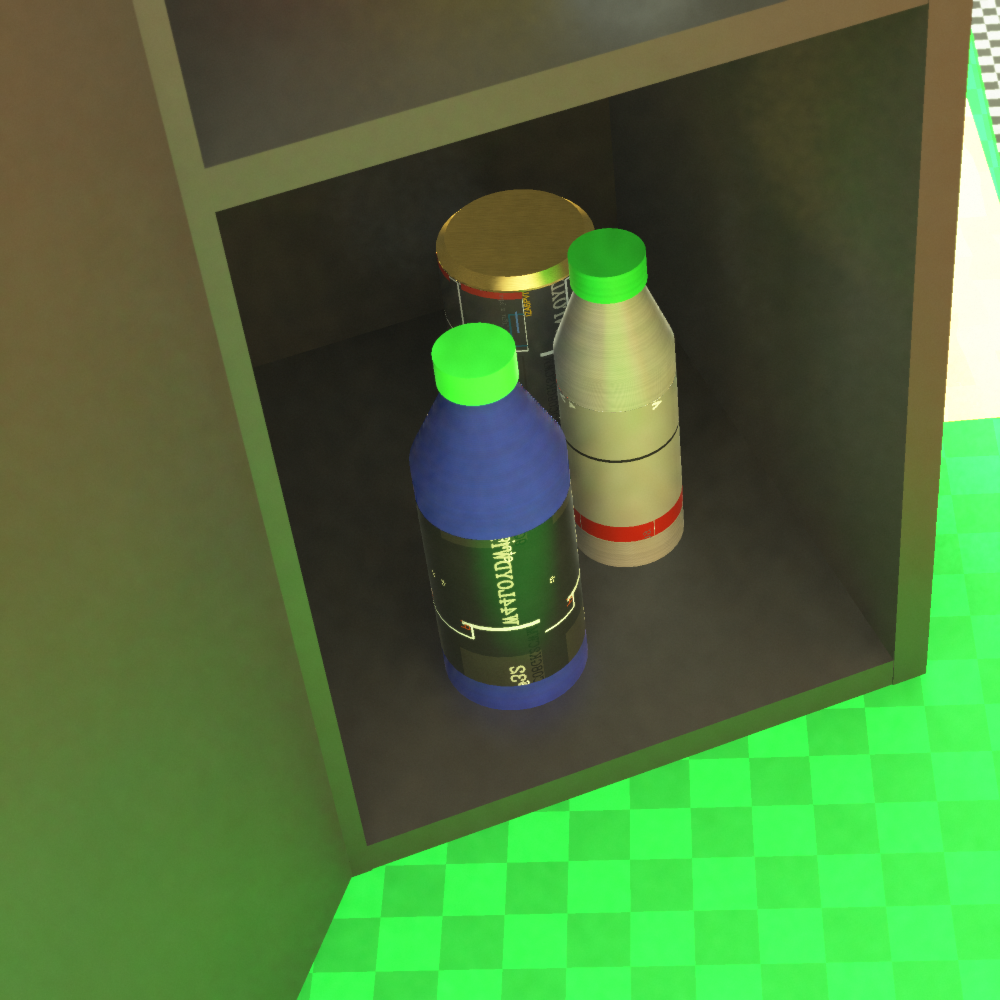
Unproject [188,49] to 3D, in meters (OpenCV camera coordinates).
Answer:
(-0.092, -0.134, 0.626)

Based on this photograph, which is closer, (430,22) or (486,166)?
(430,22)

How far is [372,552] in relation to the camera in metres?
0.92

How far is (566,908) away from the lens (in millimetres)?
794

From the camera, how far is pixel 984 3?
2.43 m

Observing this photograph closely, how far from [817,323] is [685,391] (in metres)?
0.17

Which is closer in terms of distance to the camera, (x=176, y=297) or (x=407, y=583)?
(x=176, y=297)

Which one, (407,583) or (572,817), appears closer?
(572,817)

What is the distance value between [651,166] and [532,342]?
13.1 cm

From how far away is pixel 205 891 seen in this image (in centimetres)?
67.7

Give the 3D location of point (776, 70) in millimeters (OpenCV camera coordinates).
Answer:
(100, -156, 766)

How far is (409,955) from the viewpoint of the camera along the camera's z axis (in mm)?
786

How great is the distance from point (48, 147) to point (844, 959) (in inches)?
16.90

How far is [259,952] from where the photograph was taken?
0.73 meters

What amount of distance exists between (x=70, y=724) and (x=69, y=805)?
0.02 meters

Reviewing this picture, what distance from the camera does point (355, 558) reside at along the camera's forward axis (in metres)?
0.91

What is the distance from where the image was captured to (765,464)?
924 millimetres
